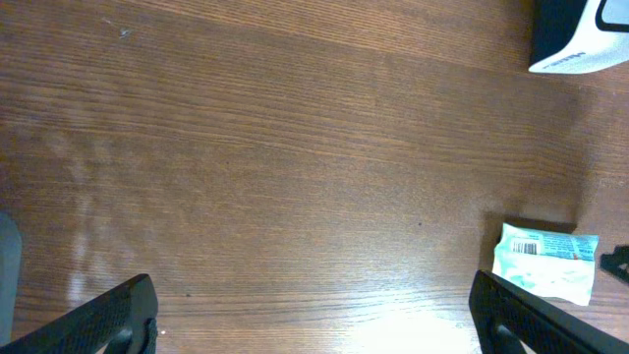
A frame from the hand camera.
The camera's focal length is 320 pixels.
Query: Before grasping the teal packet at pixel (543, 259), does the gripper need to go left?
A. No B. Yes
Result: A
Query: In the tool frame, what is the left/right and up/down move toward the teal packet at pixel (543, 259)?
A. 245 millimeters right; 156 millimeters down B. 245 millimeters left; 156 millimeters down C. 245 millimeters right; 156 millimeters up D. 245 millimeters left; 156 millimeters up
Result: A
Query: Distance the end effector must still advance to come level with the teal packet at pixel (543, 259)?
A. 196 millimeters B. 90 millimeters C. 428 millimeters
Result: A
